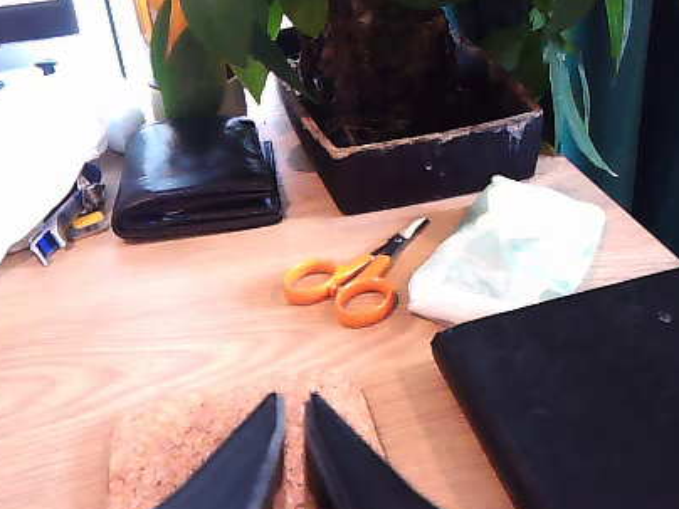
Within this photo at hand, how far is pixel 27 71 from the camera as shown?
0.529 metres

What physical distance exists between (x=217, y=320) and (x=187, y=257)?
0.060 metres

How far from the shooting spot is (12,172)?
1.378 ft

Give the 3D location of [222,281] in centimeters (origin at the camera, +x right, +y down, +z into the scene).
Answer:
(-5.9, 1.4, 38.3)

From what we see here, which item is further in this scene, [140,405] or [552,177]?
[552,177]

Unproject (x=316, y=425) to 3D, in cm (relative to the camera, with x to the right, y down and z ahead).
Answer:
(-0.3, 2.6, 11.5)

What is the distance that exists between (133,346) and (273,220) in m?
0.116

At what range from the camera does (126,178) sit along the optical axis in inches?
17.10

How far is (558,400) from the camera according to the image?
0.262 metres

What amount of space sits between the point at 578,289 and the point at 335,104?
0.188 meters

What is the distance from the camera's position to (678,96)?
57.1 centimetres

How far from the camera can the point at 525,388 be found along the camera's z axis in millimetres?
268

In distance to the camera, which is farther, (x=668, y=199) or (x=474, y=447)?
(x=668, y=199)

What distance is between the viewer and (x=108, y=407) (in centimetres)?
31.2

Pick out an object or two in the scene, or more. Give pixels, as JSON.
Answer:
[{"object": "cork coaster", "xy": [189, 461]}]

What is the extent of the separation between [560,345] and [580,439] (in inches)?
1.76

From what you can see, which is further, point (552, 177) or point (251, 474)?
point (552, 177)

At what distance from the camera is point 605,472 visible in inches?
9.33
